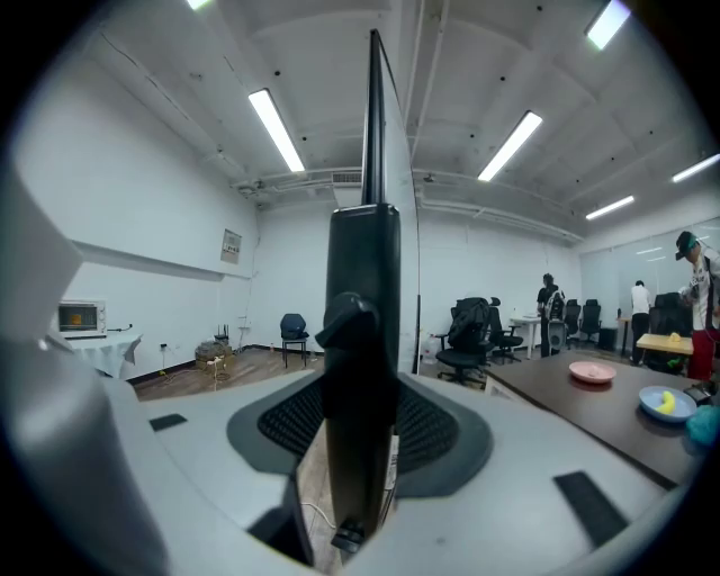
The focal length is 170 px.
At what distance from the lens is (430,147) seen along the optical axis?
216.8 cm

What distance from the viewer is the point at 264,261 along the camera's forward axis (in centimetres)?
311.2

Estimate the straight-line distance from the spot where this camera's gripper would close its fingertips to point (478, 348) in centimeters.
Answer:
236.2

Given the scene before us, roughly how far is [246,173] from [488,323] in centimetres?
424.4

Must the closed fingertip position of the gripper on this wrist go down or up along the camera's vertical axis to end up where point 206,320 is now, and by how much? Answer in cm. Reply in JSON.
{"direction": "down", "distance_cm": 45.3}

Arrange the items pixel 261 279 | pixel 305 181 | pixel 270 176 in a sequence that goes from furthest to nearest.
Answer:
pixel 261 279 > pixel 305 181 > pixel 270 176

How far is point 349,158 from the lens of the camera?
7.845 ft

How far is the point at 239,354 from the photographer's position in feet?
8.45

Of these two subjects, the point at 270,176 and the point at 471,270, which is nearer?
the point at 270,176

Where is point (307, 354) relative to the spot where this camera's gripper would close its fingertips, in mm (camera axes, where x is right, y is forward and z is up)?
(-990, 2814, -1173)

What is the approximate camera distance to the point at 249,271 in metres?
3.02

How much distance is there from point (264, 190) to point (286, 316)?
7.695 feet

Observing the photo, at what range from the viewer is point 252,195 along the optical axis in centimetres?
271.5

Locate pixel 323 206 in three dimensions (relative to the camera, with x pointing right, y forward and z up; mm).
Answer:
(-768, 3142, 1622)

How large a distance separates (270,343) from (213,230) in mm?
2257

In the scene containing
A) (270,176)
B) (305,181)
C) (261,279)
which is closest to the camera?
(270,176)

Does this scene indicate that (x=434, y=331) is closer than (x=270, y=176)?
No

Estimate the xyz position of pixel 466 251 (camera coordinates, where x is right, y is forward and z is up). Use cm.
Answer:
(198.4, 291.3, 69.9)

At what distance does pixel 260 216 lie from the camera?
3174 millimetres

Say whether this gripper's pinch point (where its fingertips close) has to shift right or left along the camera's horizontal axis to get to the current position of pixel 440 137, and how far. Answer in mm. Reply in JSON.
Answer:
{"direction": "right", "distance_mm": 1196}

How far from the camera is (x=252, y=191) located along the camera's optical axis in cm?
256.3

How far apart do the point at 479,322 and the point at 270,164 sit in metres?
3.88

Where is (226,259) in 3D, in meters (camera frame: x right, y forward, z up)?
(-2.320, 2.446, 0.494)

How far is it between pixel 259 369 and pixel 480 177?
4107 mm

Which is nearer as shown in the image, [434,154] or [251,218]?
[434,154]

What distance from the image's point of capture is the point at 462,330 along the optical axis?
6.358ft

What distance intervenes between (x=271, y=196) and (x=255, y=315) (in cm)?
238.2
